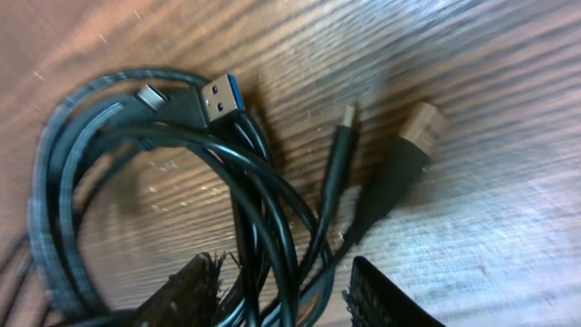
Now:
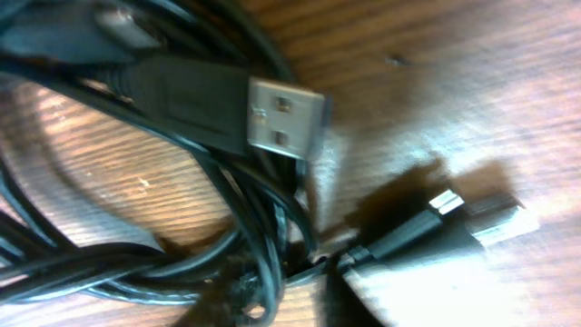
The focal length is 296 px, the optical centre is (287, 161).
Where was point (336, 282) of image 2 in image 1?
on the gripper
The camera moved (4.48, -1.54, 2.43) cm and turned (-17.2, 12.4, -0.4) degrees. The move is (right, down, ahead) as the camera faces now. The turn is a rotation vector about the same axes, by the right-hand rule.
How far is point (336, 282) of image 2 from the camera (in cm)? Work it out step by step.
In image 1: it moves with the camera, so can't triangulate
Estimated depth ≈ 8.7 cm
